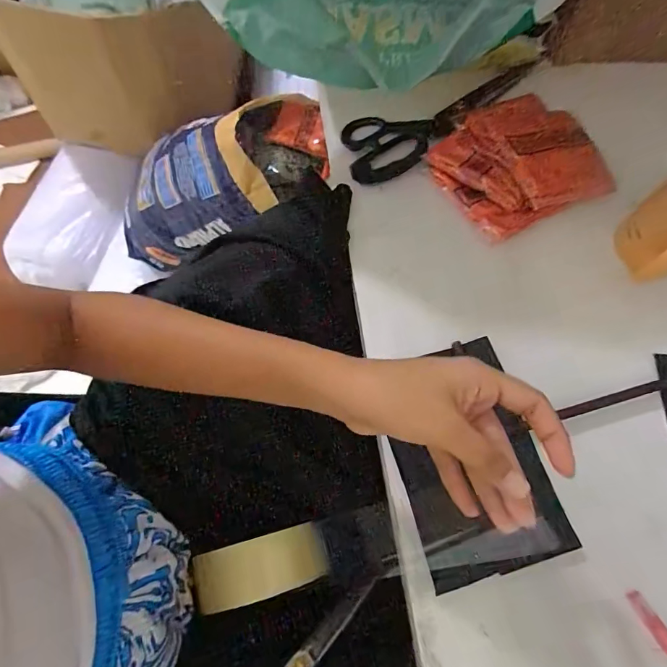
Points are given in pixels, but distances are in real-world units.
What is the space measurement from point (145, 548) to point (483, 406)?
28.7cm

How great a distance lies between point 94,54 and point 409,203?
102.0 cm

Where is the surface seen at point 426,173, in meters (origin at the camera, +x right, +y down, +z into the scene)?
(0.103, -0.176, 0.465)

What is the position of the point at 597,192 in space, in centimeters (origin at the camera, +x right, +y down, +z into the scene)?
(27.5, -14.7, 43.7)

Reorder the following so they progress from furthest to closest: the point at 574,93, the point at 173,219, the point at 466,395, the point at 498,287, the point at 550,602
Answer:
the point at 173,219 → the point at 574,93 → the point at 498,287 → the point at 550,602 → the point at 466,395

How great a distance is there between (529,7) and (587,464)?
0.403 meters

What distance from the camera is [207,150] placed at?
0.848 m

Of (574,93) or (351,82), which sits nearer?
(351,82)

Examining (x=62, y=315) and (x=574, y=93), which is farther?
(x=574, y=93)

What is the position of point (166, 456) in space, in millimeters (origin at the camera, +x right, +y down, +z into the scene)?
(-167, 123, 420)

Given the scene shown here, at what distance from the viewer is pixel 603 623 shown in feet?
1.105

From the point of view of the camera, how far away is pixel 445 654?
32.8cm

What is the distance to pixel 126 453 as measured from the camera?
414mm

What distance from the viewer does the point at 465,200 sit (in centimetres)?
45.4

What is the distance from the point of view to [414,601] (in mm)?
334

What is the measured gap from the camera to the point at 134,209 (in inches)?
42.78

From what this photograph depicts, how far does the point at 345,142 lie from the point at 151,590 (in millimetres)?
475

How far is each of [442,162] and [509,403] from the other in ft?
1.049

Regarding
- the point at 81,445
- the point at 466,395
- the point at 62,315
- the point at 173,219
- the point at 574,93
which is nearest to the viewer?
the point at 466,395

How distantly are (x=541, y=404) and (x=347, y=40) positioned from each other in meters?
0.373

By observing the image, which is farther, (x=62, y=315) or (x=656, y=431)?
(x=656, y=431)

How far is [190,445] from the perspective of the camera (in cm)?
42.7

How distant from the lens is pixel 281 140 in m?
0.849
